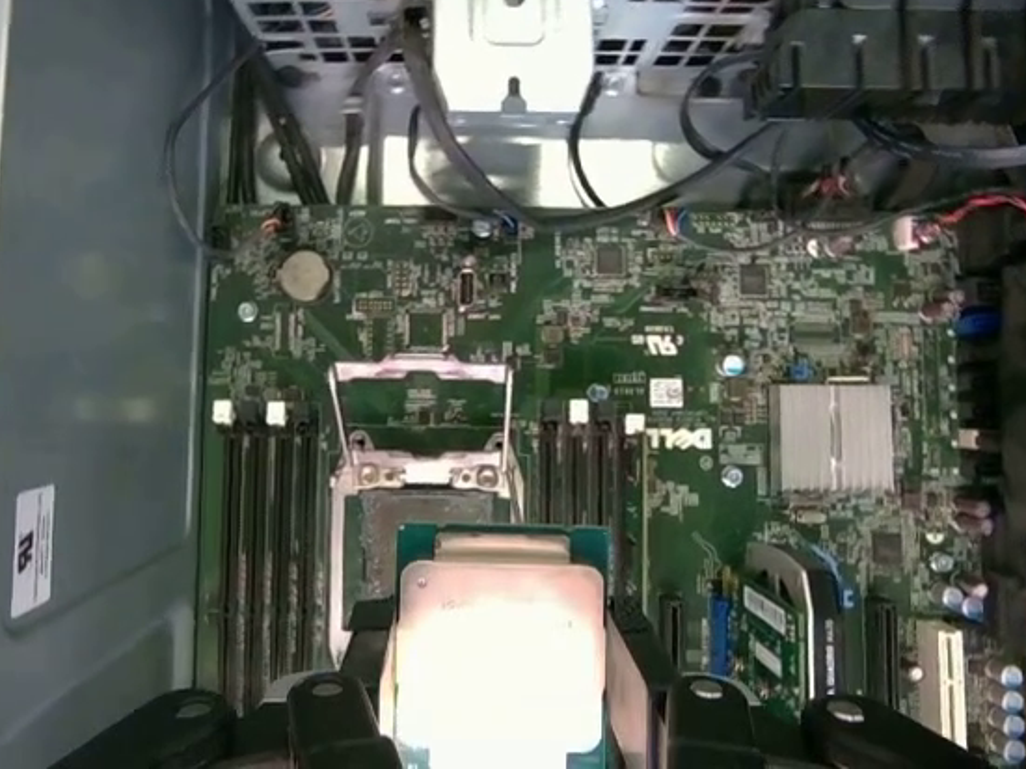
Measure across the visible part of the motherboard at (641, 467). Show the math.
Actual span ≈ 29.9 cm
Edge pixels: (204, 443), (957, 485)
Span in pixels = √((957 − 204)² + (485 − 443)²) = 754 px
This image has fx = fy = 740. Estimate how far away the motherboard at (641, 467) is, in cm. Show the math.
Depth = focal length × actual span / span in pixels = 740 × 29.9 / 754 = 29.3 cm
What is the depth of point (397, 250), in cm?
30.1
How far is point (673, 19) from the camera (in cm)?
27.1
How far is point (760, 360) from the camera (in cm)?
29.5
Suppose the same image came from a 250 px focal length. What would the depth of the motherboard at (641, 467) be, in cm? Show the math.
Depth = focal length × actual span / span in pixels = 250 × 29.9 / 754 = 9.9 cm
